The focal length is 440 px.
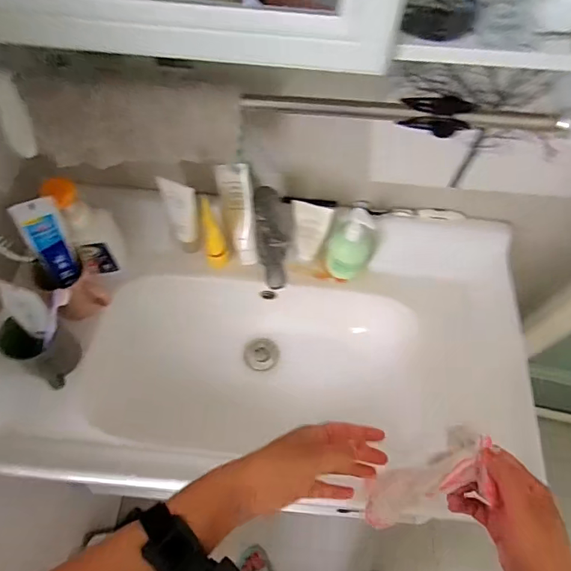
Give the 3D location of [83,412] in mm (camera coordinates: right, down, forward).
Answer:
(-324, 204, 707)

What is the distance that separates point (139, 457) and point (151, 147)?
1.737 ft

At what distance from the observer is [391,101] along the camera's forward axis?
0.493 meters

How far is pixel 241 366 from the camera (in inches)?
32.82

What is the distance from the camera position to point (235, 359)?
0.832 metres

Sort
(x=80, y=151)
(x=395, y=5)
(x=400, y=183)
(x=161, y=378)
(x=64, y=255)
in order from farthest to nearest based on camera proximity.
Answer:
1. (x=161, y=378)
2. (x=400, y=183)
3. (x=64, y=255)
4. (x=80, y=151)
5. (x=395, y=5)

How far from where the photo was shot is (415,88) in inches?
21.38

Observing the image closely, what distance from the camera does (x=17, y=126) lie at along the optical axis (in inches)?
19.77

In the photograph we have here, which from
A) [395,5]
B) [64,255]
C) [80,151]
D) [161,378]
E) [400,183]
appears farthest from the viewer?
[161,378]

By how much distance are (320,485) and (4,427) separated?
18.79 inches

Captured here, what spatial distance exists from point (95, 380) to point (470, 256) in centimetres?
65.1

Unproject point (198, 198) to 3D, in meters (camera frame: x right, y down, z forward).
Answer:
(-0.131, -0.131, 0.659)

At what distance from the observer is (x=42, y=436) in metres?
0.666

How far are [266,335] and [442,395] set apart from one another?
32.1cm

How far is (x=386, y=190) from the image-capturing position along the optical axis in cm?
71.1

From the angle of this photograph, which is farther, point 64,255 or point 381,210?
point 381,210

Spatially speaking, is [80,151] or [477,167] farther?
[477,167]

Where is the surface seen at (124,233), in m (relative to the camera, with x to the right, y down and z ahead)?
(-0.268, -0.086, 0.731)

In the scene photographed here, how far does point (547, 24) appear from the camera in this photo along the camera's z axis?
0.415m

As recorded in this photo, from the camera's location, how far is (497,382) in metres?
0.658

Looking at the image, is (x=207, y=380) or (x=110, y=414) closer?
(x=110, y=414)

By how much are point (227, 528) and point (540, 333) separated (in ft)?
2.437

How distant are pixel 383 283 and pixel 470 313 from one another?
14.5cm
